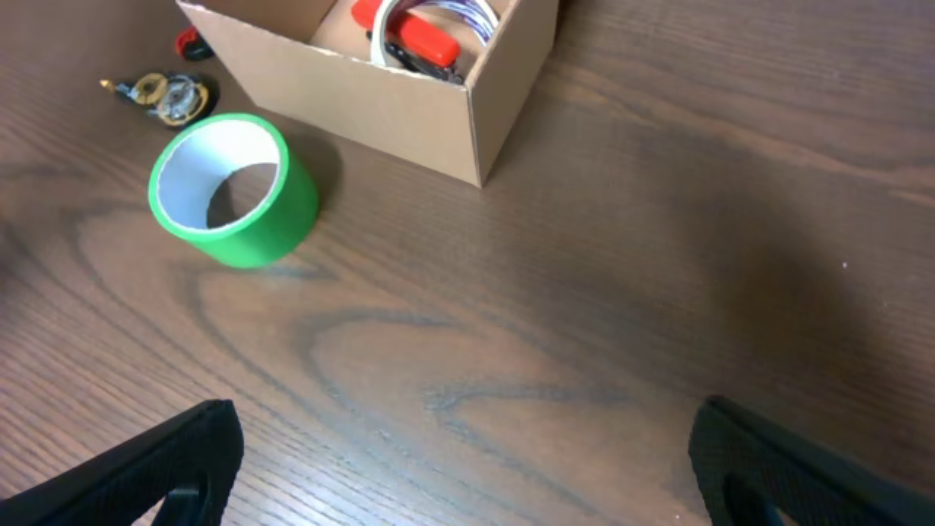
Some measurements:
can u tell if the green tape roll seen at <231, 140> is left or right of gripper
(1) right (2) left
2

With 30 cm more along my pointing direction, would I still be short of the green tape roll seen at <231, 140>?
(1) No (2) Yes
1

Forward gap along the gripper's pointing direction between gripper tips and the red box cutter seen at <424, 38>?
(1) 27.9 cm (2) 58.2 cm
1

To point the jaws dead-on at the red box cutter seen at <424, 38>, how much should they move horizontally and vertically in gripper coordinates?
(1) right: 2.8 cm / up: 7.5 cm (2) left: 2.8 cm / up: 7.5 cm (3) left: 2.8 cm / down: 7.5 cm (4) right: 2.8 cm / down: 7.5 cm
2

